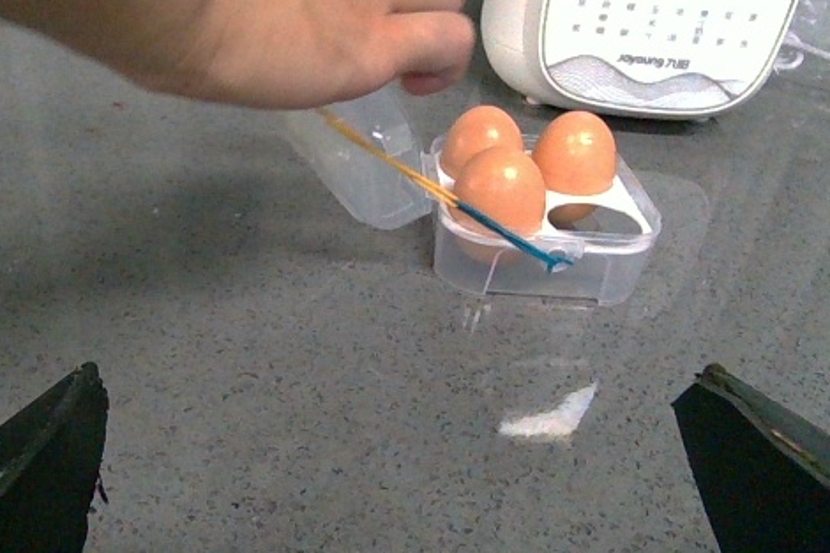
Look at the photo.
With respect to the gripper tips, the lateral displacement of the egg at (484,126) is 0.066 meters to the right.
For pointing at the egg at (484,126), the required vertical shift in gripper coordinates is down.
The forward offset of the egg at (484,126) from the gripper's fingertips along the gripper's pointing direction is 0.245 meters.
